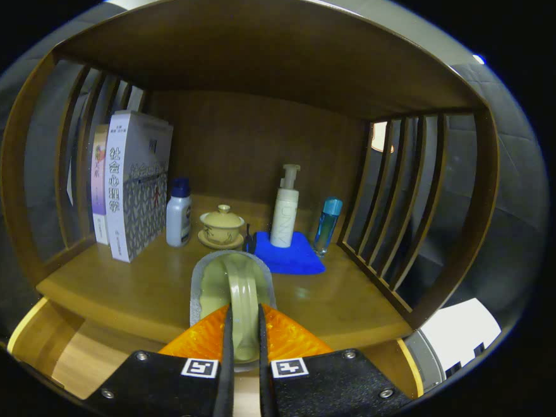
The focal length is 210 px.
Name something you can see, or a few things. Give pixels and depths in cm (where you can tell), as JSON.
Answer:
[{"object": "wooden countertop", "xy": [138, 287], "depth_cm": 20.4}, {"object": "open drawer", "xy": [75, 357]}, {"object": "white bottle", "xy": [179, 213], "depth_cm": 31.0}, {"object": "blue bottle", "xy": [327, 224], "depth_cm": 39.6}, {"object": "pump bottle", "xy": [285, 206], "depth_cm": 38.8}, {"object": "blue cloth", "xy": [291, 256], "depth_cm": 35.7}]

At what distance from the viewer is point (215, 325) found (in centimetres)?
9.7

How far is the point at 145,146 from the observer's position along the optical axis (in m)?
0.25

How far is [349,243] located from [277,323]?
0.41 m

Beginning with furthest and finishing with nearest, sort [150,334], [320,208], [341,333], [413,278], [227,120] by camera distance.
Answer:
[413,278]
[320,208]
[227,120]
[341,333]
[150,334]

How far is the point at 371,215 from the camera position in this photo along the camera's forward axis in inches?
15.74

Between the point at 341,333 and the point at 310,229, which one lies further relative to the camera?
the point at 310,229

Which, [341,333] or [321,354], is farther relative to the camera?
[341,333]

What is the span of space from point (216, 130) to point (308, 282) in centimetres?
38.6

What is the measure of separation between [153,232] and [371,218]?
0.43 metres

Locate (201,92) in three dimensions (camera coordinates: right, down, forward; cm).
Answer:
(-15.7, -30.1, 37.0)

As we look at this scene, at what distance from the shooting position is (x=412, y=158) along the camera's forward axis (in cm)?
30.3

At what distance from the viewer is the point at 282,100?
1.327 ft

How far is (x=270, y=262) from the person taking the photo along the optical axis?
0.32 metres

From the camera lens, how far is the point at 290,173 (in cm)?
40.0

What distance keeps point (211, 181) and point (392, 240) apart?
387 mm

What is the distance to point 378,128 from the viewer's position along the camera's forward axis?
0.42m

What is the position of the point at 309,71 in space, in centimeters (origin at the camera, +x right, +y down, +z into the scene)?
(5.8, -23.6, 24.2)
